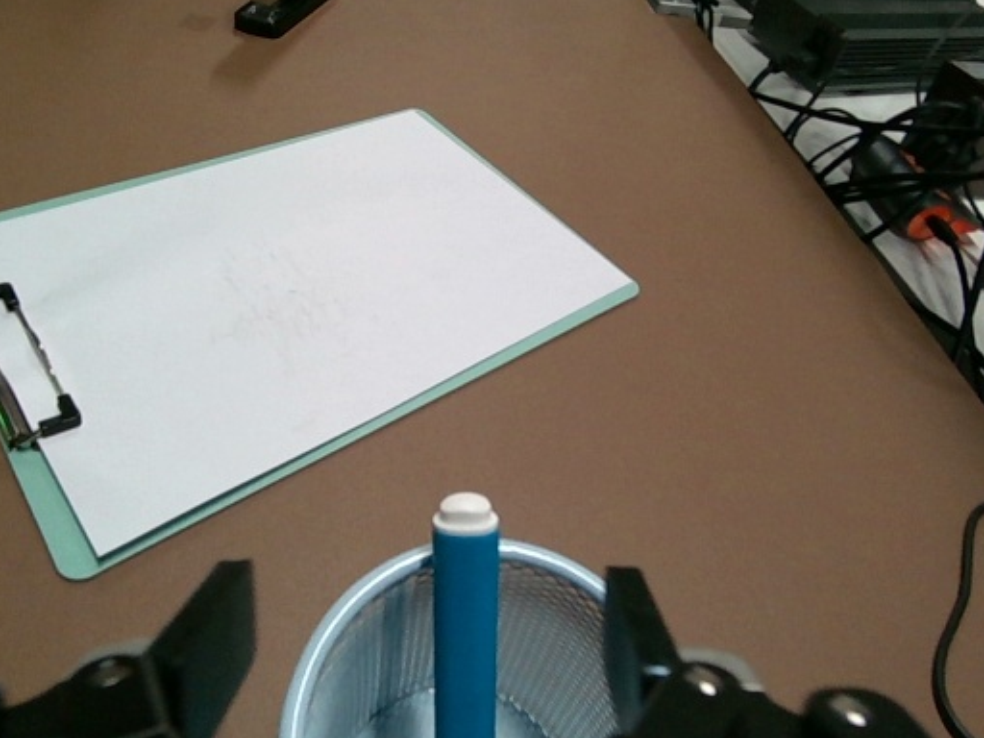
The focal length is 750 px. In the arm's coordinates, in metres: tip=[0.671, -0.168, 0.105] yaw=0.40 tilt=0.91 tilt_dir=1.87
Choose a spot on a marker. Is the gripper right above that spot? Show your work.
Marker: pixel (466, 648)
Going straight down, the gripper lands at: (432, 607)
Offset right in the picture ≈ 0.009 m
Offset up in the picture ≈ -0.007 m
Picture right, in the arm's axes = (cos(yaw), sin(yaw)) = (cos(0.40), sin(0.40)) = (0.921, 0.389)
Picture up, in the arm's axes = (-sin(yaw), cos(yaw)) = (-0.389, 0.921)
Move = offset right × picture right + offset up × picture up = 0.009 × (0.921, 0.389) + (-0.007) × (-0.389, 0.921) = (0.011, -0.003) m
Goal = tip + move = (0.671, -0.168) + (0.011, -0.003) = (0.682, -0.171) m
Distance to move = √(0.011² + (-0.003)²) = 0.011 m
Lined up (within 0.02 m)? 0.011 < 0.02, so yes
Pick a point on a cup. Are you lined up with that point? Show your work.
Cup: pixel (343, 656)
Going straight down, the gripper lands at: (432, 607)
Offset right in the picture ≈ -0.020 m
Offset up in the picture ≈ -0.004 m
Picture right, in the arm's axes = (cos(yaw), sin(yaw)) = (cos(0.40), sin(0.40)) = (0.921, 0.389)
Picture up, in the arm's axes = (-sin(yaw), cos(yaw)) = (-0.389, 0.921)
Move = offset right × picture right + offset up × picture up = -0.020 × (0.921, 0.389) + (-0.004) × (-0.389, 0.921) = (-0.017, -0.011) m
Goal = tip + move = (0.671, -0.168) + (-0.017, -0.011) = (0.654, -0.179) m
Distance to move = √((-0.017)² + (-0.011)²) = 0.02025 m
Lined up (within 0.02 m)? 0.02025 ≥ 0.02, so no
